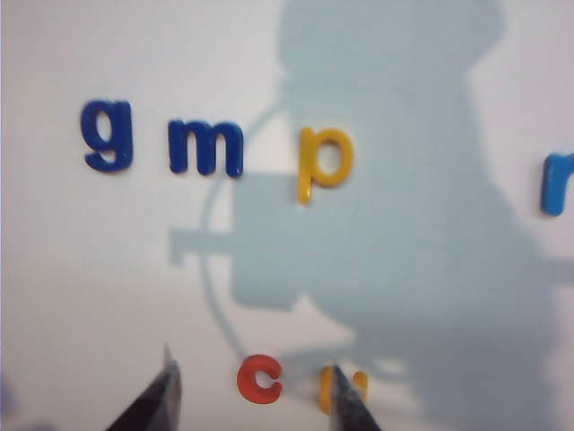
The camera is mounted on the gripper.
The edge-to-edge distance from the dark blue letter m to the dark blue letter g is 20 mm.
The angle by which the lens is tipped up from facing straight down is 17°.
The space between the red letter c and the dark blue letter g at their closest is 108 mm.
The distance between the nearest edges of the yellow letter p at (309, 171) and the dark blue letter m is 25 mm.
